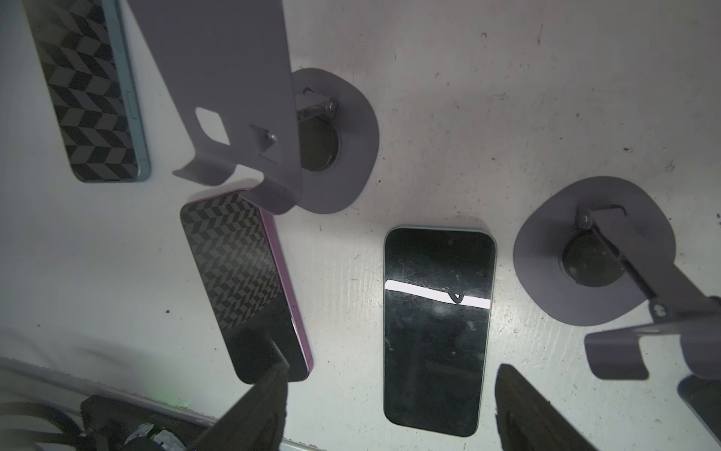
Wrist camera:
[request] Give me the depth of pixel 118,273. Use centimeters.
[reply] about 23 centimeters
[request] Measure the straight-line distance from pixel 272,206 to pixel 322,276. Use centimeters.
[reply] about 10 centimeters
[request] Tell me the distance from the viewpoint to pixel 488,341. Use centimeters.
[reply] about 17 centimeters
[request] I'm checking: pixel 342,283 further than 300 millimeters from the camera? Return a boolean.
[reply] false
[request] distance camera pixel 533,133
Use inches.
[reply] about 6 inches
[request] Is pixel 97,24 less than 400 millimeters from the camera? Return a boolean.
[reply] true
